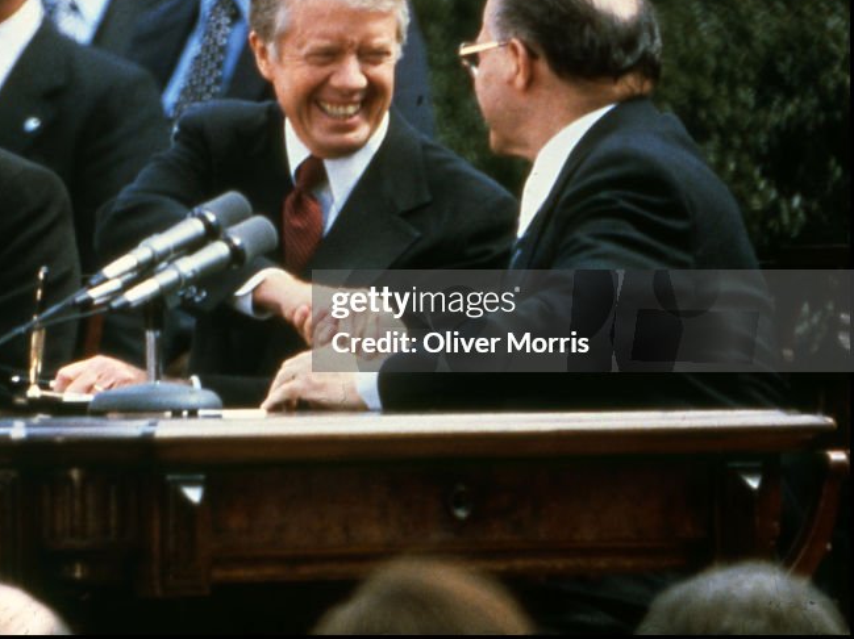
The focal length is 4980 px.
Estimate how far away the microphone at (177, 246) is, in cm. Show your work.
Edge pixels: (88, 295), (245, 198)
True span across the line of sight ≈ 28.2 cm
Span in pixels = sqrt((245 - 88)^2 + (295 - 198)^2) = 185 px
Distance from the camera = focal length * true span / span in pixels = 4980 * 28.2 / 185 = 759.1 cm
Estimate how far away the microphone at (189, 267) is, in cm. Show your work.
Edge pixels: (114, 308), (275, 228)
True span across the line of sight ≈ 27.3 cm
Span in pixels = sqrt((275 - 114)^2 + (308 - 228)^2) = 180 px
Distance from the camera = focal length * true span / span in pixels = 4980 * 27.3 / 180 = 755.3 cm
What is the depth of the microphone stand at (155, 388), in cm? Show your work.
Edge pixels: (87, 404), (222, 403)
True span across the line of sight ≈ 20.6 cm
Span in pixels = sqrt((222 - 87)^2 + (404 - 403)^2) = 135 px
Distance from the camera = focal length * true span / span in pixels = 4980 * 20.6 / 135 = 759.9 cm
